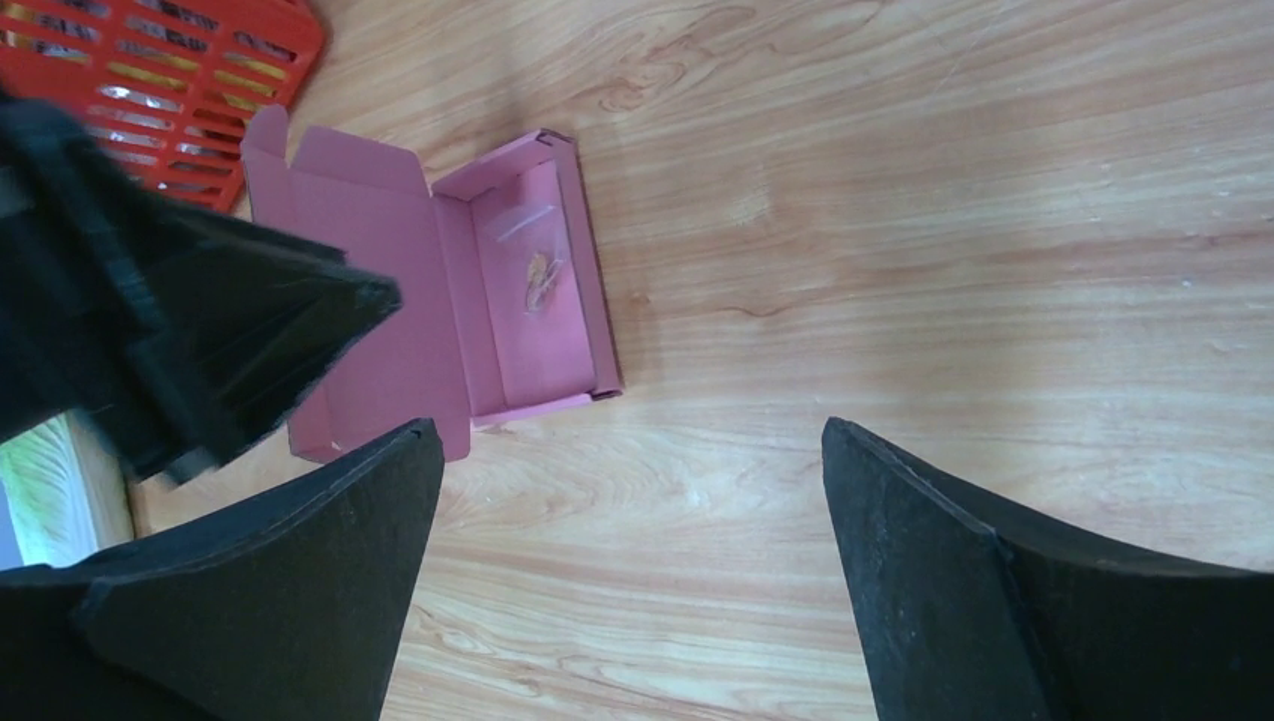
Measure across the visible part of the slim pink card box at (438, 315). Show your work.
Physical size ~ 15.5 cm
Endpoints: (411, 152), (463, 457)
Size in the image = sqrt((463 - 411)**2 + (457 - 152)**2) = 309 px
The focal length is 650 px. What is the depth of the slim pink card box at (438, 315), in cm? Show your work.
Distance from the camera = focal length * physical size / size in the image = 650 * 15.5 / 309 = 32.6 cm
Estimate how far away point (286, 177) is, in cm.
25.1
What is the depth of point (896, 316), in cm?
25.0
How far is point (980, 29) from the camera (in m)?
0.230
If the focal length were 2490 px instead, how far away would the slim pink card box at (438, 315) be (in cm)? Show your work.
Distance from the camera = focal length * physical size / size in the image = 2490 * 15.5 / 309 = 124.9 cm
